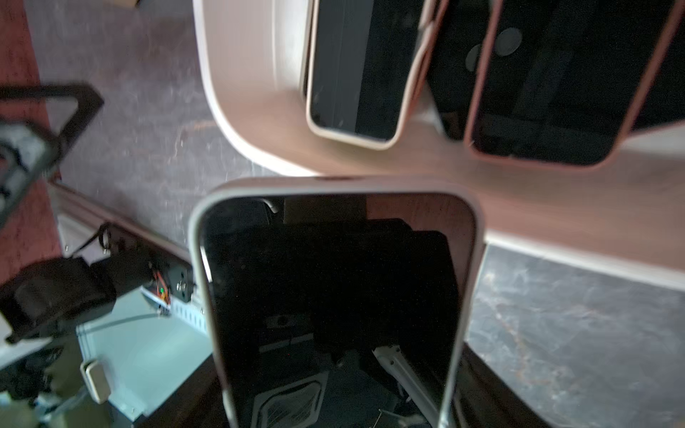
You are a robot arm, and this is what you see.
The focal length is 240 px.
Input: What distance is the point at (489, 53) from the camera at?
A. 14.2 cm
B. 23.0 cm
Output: A.
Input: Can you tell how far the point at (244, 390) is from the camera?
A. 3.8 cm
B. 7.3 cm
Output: B.
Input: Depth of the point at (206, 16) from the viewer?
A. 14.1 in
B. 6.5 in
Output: B.
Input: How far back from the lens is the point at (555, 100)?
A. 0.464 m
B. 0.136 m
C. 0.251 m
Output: B.
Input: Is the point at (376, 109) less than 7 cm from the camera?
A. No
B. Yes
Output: A.
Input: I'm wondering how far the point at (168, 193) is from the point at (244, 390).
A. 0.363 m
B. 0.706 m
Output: A.
